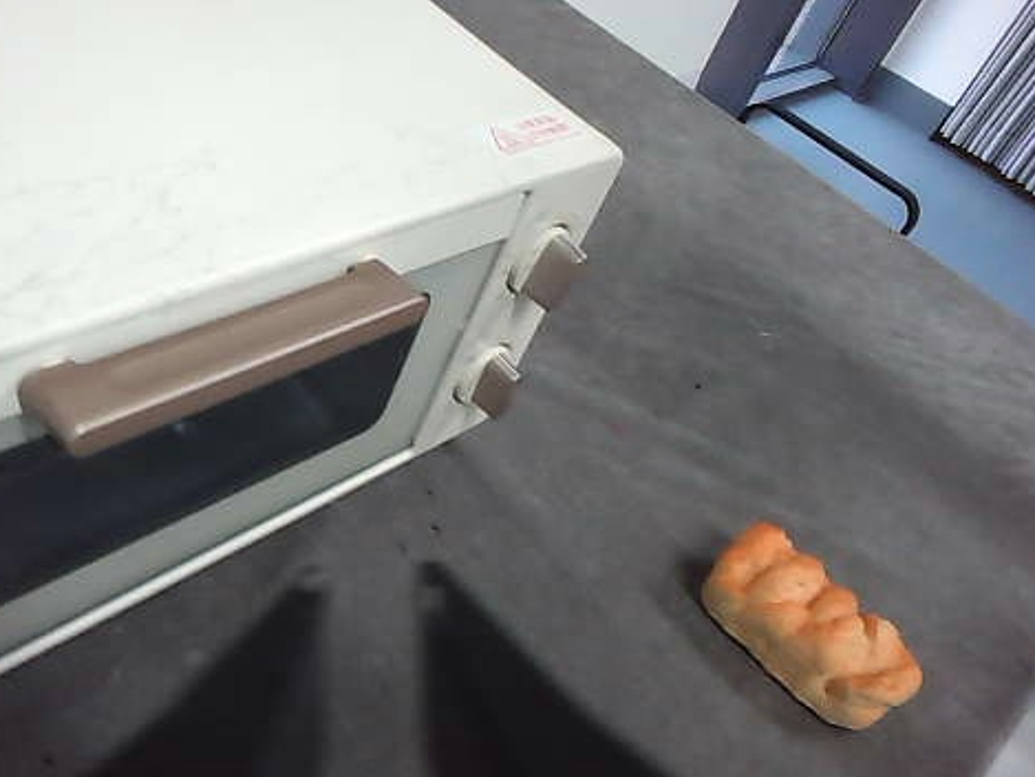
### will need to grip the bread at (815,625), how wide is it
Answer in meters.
0.057

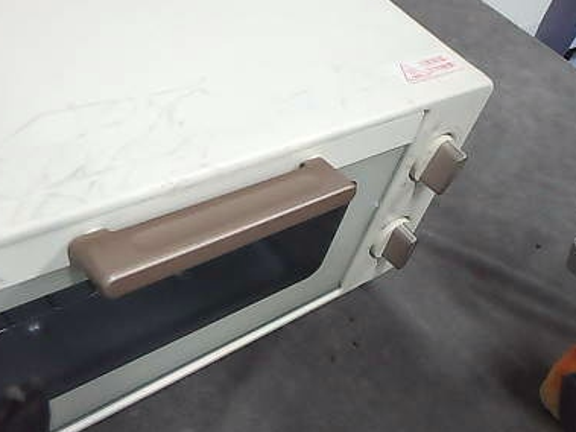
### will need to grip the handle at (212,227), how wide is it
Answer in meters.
0.025

